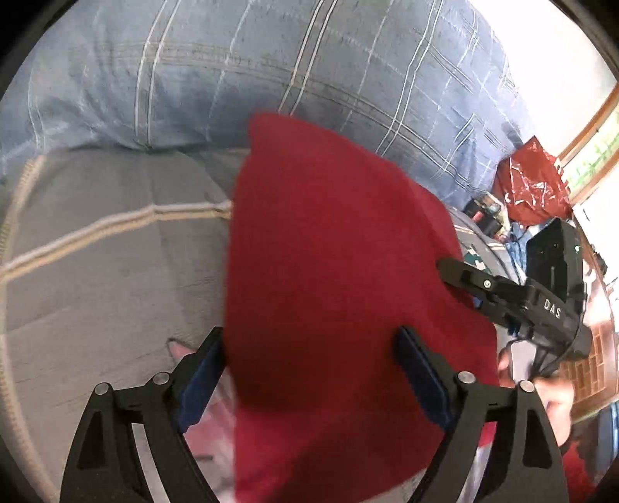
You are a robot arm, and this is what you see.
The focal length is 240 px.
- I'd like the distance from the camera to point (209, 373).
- 3.2 inches
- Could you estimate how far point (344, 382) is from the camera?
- 4.2 inches
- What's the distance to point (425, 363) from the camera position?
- 3.2 inches
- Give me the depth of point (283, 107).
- 9.4 inches
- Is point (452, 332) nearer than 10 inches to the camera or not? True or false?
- true
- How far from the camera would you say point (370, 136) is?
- 13.0 inches
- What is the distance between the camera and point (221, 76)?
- 7.1 inches
